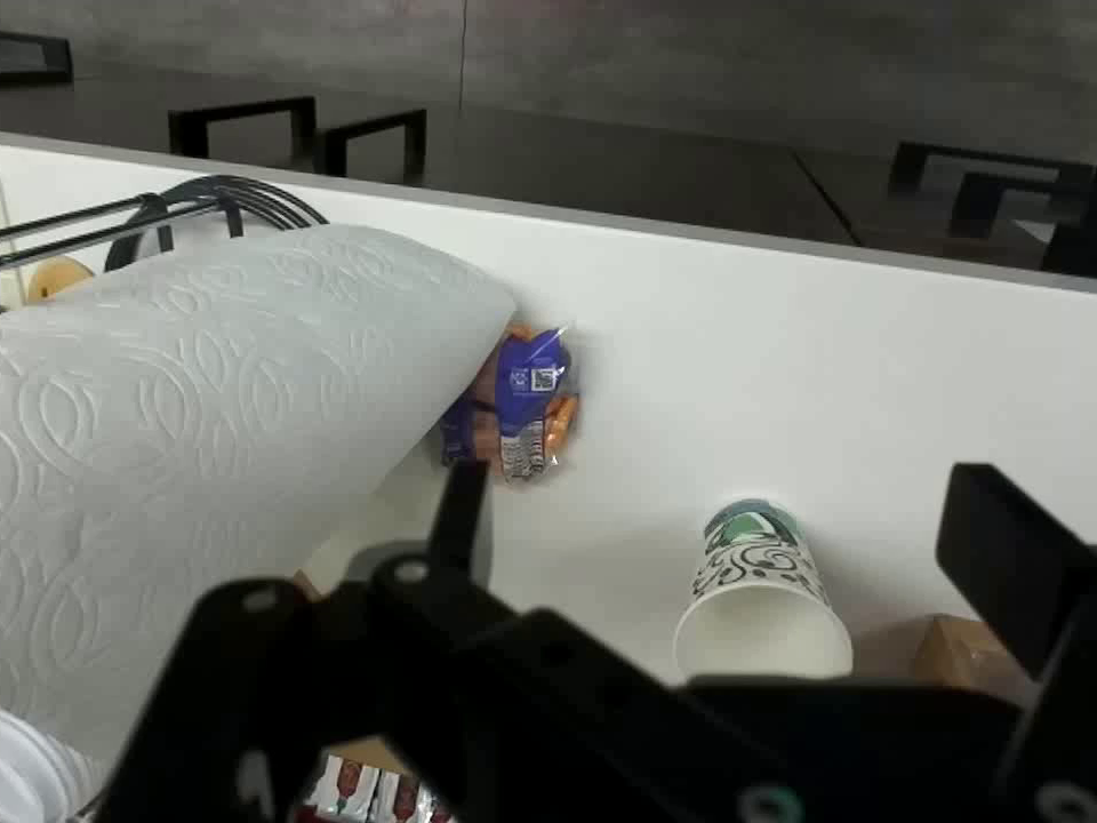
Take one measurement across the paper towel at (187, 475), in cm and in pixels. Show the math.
True size ~ 14.8 cm
Opposite edges: (13, 311), (292, 573)
Size in pixels = sqrt((292 - 13)**2 + (573 - 311)**2) = 383 px
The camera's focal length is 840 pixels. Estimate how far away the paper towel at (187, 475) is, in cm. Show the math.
Distance from the camera = focal length * true size / size in pixels = 840 * 14.8 / 383 = 32.5 cm
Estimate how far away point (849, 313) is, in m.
0.459
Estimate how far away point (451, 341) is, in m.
0.442
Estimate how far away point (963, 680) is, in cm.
45.6
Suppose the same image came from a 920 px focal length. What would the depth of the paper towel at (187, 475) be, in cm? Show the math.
Distance from the camera = focal length * true size / size in pixels = 920 * 14.8 / 383 = 35.6 cm
